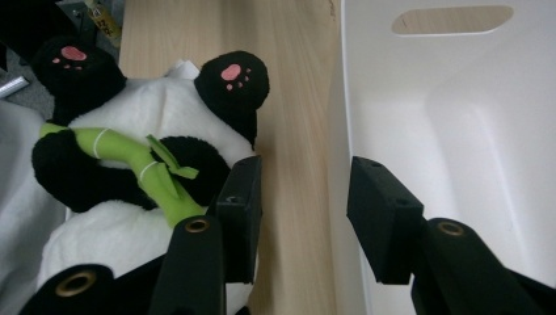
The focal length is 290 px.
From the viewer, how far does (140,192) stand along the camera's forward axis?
17.6cm

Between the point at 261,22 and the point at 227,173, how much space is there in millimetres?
233

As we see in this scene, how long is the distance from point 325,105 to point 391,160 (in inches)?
3.45

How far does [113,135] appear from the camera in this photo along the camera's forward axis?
0.581ft

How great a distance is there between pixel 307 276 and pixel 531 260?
0.185 meters

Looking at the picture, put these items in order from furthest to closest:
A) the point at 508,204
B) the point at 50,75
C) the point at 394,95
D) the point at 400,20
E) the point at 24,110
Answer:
the point at 24,110 → the point at 400,20 → the point at 394,95 → the point at 508,204 → the point at 50,75

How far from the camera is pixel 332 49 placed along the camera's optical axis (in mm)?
330

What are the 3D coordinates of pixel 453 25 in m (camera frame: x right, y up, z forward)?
(0.207, 0.155, 0.333)

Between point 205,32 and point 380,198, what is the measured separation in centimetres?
34.0

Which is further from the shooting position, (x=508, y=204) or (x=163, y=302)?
(x=508, y=204)

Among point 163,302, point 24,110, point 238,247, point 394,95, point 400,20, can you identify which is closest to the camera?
point 163,302

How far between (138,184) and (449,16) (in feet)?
1.252

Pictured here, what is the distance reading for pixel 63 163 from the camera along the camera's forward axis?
0.170 m

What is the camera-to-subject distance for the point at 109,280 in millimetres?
56

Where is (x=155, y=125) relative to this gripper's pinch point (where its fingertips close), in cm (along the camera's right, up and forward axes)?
(-8.9, 2.8, 7.4)

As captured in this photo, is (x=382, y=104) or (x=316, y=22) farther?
(x=316, y=22)

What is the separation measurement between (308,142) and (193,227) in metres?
0.230

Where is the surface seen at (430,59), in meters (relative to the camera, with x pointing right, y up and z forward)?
(0.137, 0.088, 0.254)

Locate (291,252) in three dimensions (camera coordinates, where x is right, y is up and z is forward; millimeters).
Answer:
(12, -85, 255)

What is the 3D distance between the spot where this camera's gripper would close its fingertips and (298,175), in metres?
0.168

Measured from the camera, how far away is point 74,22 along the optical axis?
1221 millimetres

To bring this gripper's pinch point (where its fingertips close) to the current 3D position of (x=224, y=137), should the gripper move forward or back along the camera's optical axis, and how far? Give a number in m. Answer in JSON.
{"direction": "forward", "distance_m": 0.094}

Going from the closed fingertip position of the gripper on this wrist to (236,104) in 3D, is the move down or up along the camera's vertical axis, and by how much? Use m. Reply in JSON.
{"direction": "up", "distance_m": 0.042}

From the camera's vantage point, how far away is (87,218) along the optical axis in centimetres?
17.0

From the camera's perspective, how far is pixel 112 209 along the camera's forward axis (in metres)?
0.170

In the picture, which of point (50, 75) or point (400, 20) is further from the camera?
point (400, 20)

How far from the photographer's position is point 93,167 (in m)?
0.180
